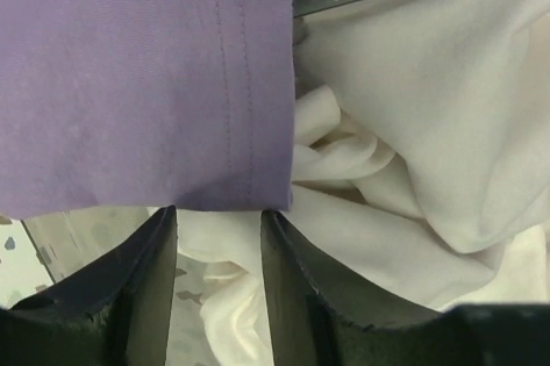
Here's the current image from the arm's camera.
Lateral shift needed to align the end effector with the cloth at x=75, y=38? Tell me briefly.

Maybe 0.042 m to the left.

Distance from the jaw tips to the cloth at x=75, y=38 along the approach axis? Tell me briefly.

Approx. 0.032 m.

